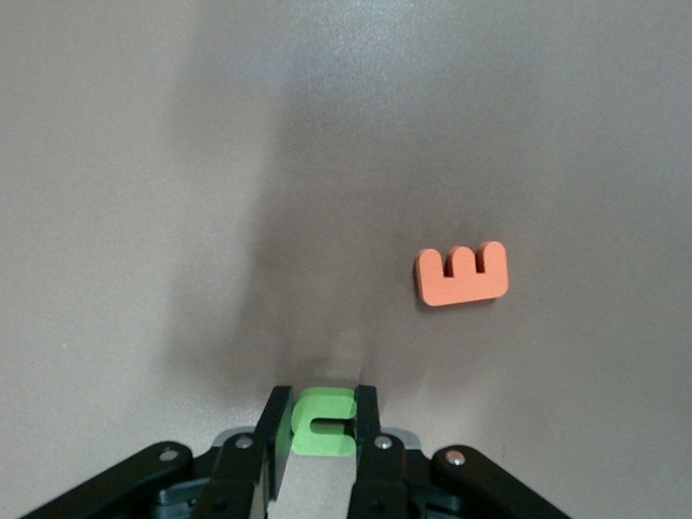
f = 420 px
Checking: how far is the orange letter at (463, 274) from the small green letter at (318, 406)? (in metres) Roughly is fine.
0.07 metres

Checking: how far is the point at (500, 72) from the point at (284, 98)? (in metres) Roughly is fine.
0.08 metres

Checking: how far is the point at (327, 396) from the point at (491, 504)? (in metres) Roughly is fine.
0.07 metres

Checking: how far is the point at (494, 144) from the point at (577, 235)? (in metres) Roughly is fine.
0.05 metres

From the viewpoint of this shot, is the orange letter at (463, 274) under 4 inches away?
no

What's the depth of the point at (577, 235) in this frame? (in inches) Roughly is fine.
6 inches

